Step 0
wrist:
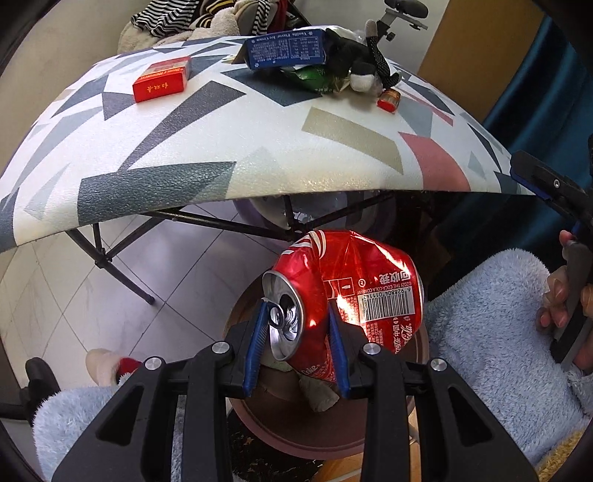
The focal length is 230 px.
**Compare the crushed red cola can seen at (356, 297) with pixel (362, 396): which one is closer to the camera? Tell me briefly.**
Pixel (362, 396) is in front.

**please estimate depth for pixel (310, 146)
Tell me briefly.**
Estimated at 150 millimetres.

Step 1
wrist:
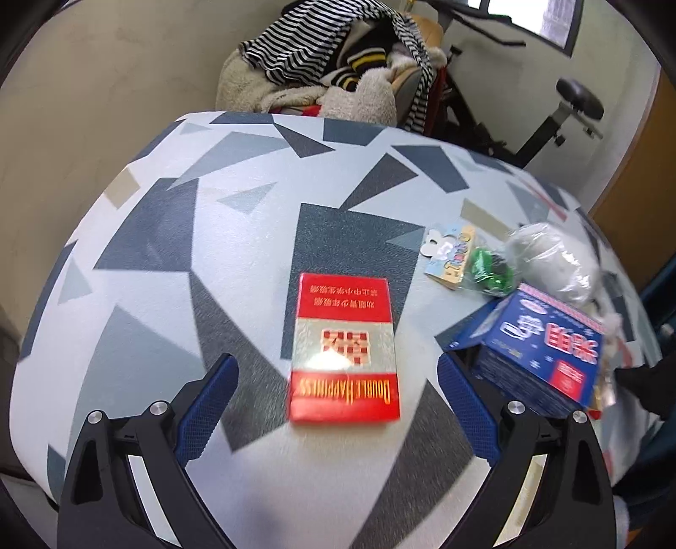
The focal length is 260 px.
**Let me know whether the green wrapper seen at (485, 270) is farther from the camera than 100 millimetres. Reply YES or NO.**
YES.

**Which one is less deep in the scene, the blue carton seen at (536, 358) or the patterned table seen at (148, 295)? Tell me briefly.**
The blue carton is nearer the lens.

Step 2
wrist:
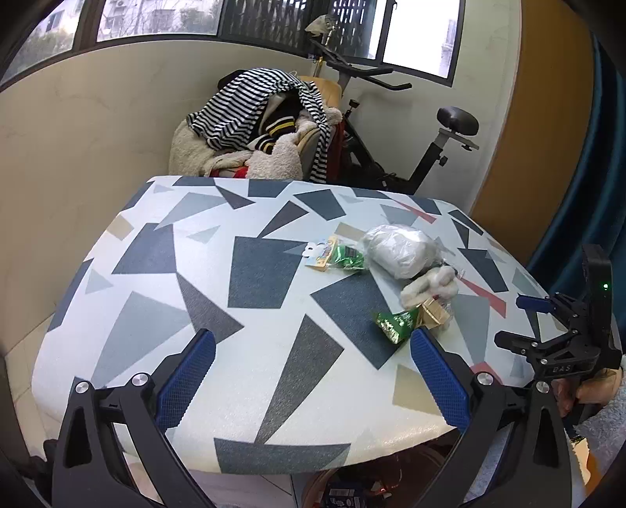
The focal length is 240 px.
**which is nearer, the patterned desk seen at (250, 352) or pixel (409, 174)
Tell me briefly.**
The patterned desk seen at (250, 352), it seems.

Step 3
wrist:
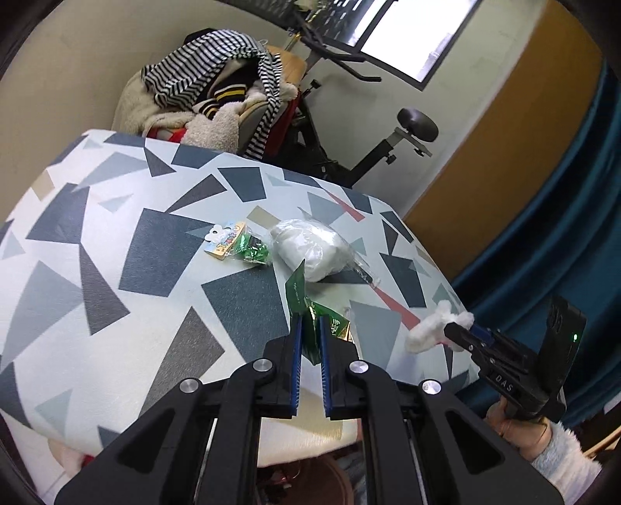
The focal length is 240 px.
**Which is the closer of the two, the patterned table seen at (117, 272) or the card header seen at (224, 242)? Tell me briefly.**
It looks like the patterned table is nearer.

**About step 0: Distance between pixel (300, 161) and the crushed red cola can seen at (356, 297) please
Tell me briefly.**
Approximately 92 millimetres.

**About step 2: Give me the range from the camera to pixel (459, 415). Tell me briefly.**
It's about 59 millimetres away.

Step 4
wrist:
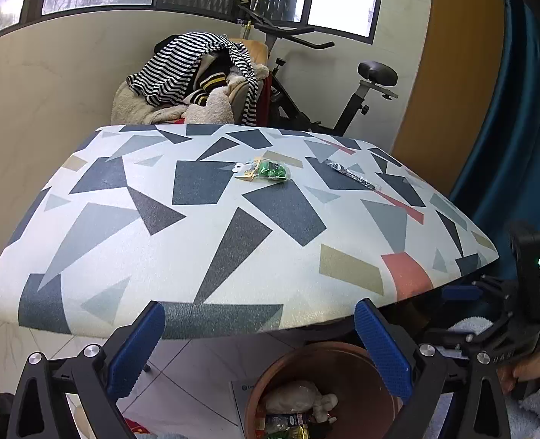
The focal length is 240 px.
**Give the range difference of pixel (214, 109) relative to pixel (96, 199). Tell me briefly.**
433 millimetres.

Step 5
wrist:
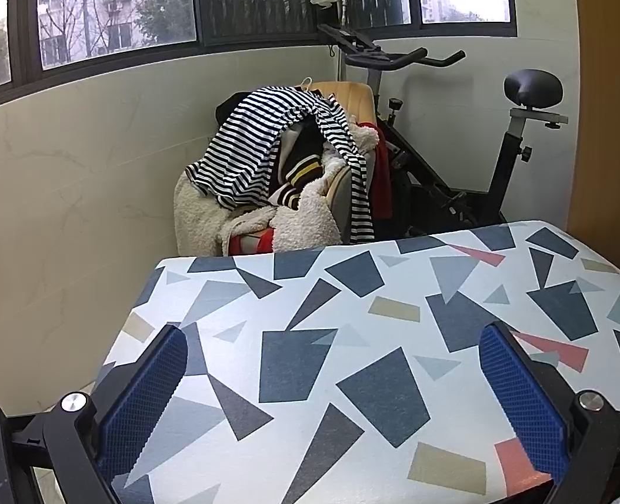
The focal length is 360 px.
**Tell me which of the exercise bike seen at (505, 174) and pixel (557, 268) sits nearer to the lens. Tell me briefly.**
Pixel (557, 268).

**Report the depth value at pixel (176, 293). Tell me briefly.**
688 millimetres.

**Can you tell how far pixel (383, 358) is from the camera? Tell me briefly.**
488 millimetres.

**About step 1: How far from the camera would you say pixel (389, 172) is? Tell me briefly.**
Pixel (389, 172) sits about 293 millimetres away.

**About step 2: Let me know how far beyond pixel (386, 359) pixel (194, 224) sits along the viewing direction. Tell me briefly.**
I'd say 144 millimetres.

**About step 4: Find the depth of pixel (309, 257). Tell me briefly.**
Pixel (309, 257) sits about 270 millimetres away.

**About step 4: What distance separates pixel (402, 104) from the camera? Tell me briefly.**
I'd say 1085 millimetres.

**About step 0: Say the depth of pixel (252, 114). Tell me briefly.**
161 millimetres, roughly.

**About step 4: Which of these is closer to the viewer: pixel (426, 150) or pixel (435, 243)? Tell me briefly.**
That's pixel (435, 243).

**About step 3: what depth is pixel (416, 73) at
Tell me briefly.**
Somewhere near 984 millimetres.

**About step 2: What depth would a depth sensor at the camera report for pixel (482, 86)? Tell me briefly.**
Approximately 768 millimetres.

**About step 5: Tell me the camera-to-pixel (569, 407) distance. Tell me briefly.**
Somewhere near 66 millimetres.

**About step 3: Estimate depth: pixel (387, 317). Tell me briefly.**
369 millimetres from the camera.

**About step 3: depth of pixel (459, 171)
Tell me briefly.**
Depth: 606 millimetres.

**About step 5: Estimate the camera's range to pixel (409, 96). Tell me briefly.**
Close to 1476 millimetres.

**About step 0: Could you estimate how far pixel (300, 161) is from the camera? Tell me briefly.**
Estimated at 142 millimetres.

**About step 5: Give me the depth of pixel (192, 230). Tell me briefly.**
It's about 1104 millimetres away.

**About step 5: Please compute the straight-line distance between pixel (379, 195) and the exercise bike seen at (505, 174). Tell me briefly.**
Around 444 millimetres, point to point.

